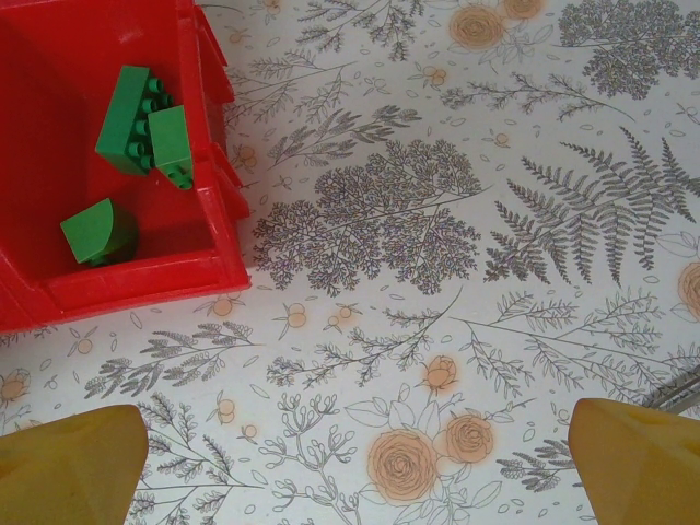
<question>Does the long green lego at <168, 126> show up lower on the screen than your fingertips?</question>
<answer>No.</answer>
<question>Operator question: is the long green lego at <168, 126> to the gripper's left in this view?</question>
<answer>Yes.</answer>
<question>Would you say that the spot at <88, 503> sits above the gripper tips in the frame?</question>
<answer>No.</answer>
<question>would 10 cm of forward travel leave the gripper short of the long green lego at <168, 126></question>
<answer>Yes.</answer>
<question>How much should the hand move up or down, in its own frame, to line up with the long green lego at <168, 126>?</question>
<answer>3.7 cm up.</answer>
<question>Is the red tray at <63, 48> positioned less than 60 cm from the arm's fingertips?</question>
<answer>Yes.</answer>
